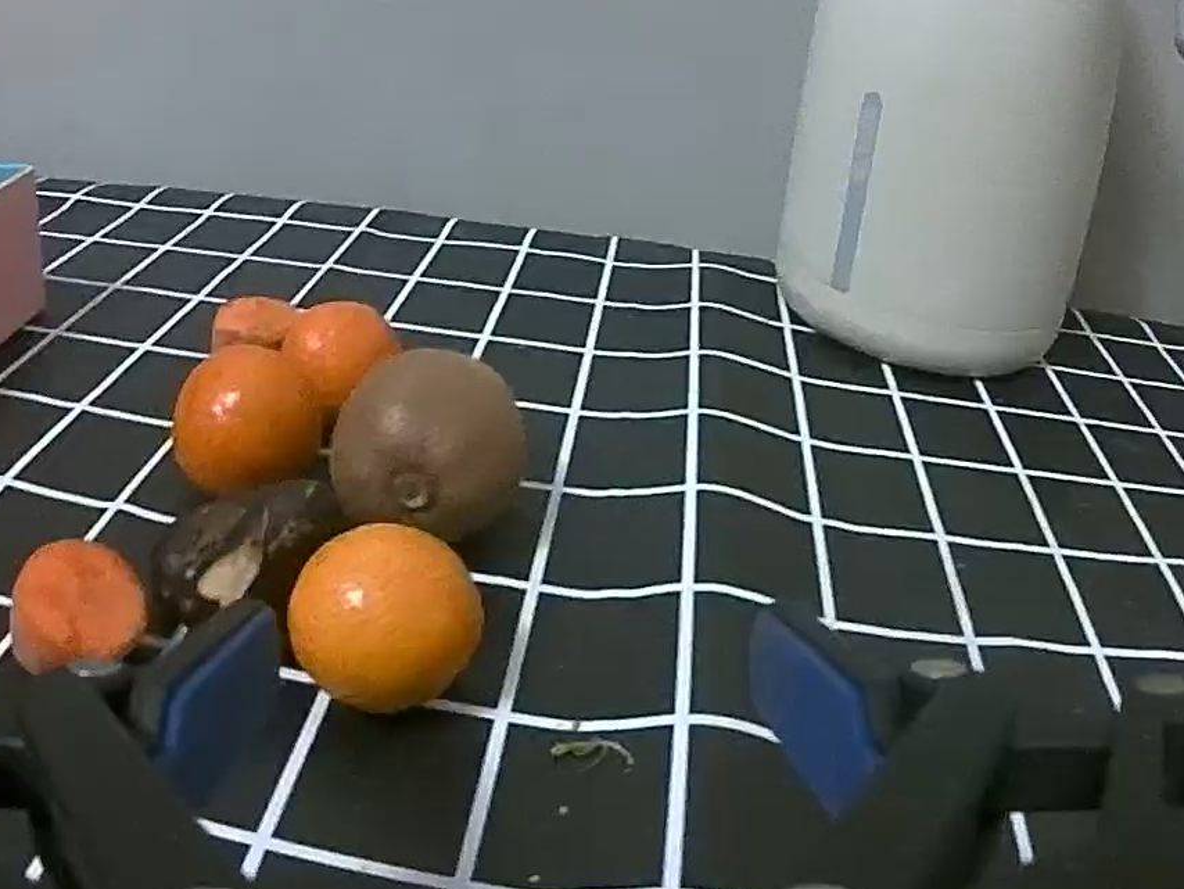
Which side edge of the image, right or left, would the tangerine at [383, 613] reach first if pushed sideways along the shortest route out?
left
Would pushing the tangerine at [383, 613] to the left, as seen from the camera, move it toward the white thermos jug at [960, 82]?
no
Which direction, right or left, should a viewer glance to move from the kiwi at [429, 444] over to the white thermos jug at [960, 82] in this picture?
right
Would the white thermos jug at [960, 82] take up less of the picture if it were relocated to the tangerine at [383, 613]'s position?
no
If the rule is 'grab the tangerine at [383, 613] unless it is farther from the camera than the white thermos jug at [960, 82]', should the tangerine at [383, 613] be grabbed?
yes
